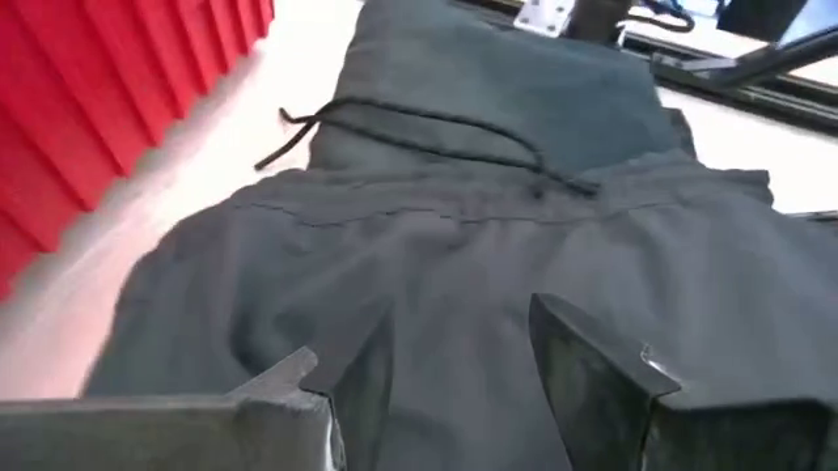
In image space, the end effector points at the drawstring at pixel (434, 117) after moving up.
The axial distance from the jaws to the drawstring at pixel (434, 117) is twenty-one centimetres.
